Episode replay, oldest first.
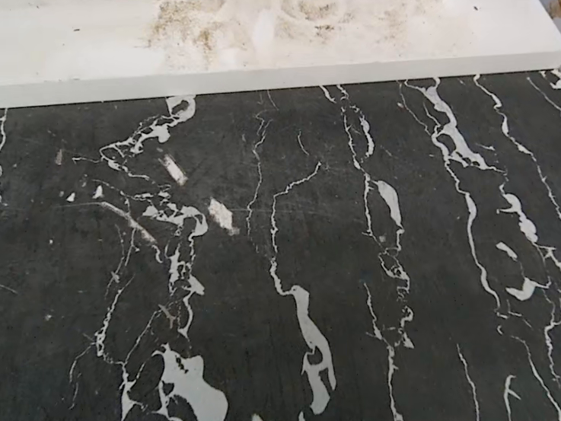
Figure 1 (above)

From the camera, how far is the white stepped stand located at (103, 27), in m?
About 0.294 m

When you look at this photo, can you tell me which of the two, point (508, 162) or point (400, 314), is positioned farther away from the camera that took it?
Point (508, 162)

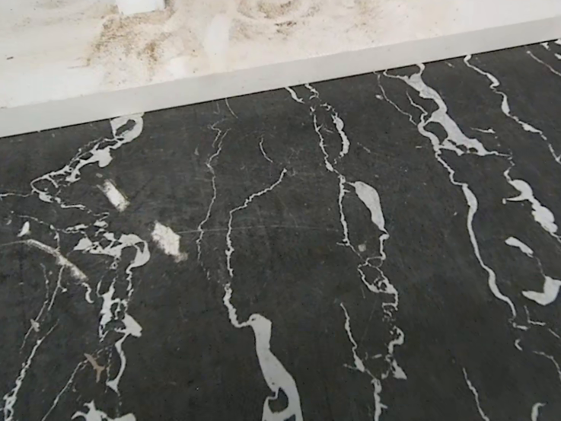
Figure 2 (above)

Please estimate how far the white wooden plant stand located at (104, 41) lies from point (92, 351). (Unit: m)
About 0.153 m

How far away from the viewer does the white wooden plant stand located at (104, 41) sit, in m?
About 0.272 m

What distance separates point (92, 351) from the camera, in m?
About 0.192 m

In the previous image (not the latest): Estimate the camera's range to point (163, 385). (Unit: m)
About 0.216 m

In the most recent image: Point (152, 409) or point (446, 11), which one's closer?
Point (152, 409)

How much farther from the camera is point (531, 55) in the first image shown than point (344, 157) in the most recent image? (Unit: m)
0.071 m

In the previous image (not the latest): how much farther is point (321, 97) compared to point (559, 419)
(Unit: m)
About 0.085 m

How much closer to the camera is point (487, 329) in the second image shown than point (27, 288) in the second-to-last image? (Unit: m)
0.051 m

